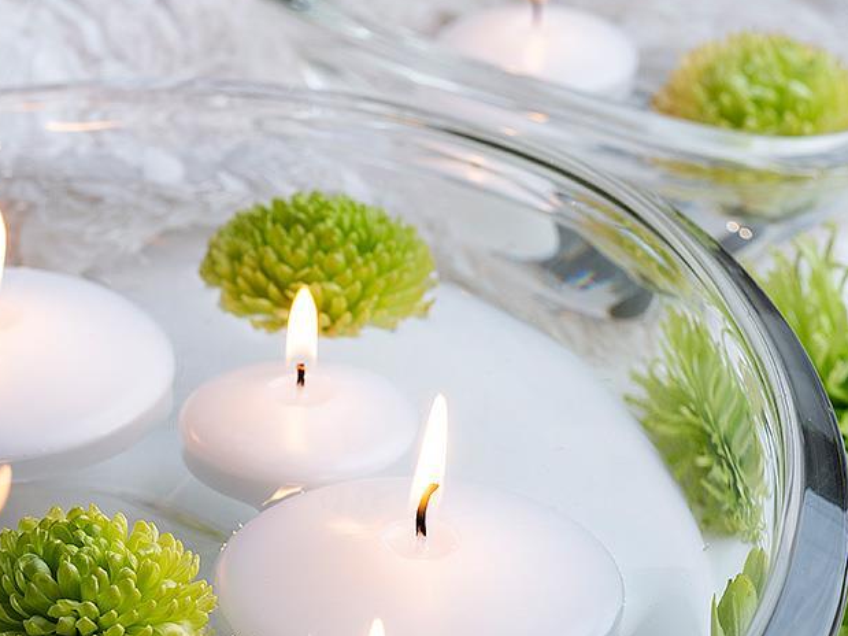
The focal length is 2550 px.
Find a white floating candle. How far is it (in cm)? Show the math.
Pixel: (426, 587)
Opposite edges: (218, 570), (622, 605)
Span in pixels = sqrt((622 - 218)^2 + (605 - 570)^2) = 406 px
Physical span ≈ 7.3 cm
Depth = focal length * physical span / span in pixels = 2550 * 7.3 / 406 = 45.8 cm
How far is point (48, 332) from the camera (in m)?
0.53
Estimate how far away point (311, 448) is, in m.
0.51
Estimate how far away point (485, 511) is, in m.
0.48
